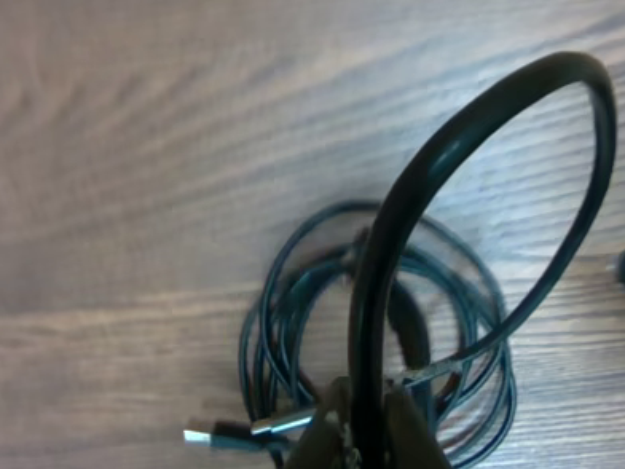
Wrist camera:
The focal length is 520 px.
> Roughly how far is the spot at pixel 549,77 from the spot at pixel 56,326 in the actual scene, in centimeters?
29.5 centimeters
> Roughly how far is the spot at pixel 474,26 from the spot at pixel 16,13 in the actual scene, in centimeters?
24.9 centimeters
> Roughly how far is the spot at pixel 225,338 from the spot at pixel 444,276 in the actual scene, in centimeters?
12.3 centimeters
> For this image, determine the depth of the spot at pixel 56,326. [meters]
0.305 meters
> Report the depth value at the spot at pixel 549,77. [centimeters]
8.7 centimeters
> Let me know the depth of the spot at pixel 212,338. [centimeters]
29.2 centimeters
